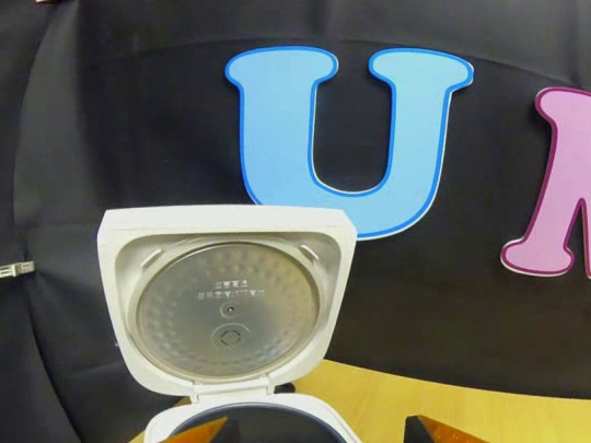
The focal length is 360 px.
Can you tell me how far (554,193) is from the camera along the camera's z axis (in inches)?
14.97

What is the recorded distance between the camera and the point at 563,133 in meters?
0.349

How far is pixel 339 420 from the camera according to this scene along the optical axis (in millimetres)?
343

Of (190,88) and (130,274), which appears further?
(190,88)

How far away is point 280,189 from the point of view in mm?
525

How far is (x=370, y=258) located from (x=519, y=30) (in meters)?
0.447

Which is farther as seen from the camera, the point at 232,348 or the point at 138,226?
the point at 232,348

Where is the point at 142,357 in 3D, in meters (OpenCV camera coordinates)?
(-0.163, 0.153, 0.316)

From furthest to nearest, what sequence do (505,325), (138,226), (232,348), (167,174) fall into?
1. (167,174)
2. (505,325)
3. (232,348)
4. (138,226)

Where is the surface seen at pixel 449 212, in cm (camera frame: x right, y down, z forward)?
(21.0, -1.9, 45.1)

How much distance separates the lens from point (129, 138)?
595 millimetres

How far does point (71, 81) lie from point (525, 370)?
1125mm

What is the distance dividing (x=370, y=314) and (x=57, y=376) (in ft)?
2.349

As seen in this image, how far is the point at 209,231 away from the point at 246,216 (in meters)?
0.036

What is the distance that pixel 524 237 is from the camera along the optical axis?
16.46 inches

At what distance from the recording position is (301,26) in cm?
43.1

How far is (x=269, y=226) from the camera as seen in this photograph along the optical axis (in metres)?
0.299

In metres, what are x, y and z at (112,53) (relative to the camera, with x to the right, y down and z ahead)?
(-0.361, -0.387, 0.547)

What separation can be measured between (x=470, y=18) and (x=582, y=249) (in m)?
0.402

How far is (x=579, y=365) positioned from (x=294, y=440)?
21.24 inches

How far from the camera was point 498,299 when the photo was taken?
467mm

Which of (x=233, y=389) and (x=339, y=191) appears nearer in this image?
(x=233, y=389)

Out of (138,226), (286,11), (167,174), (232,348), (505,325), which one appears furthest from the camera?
(167,174)
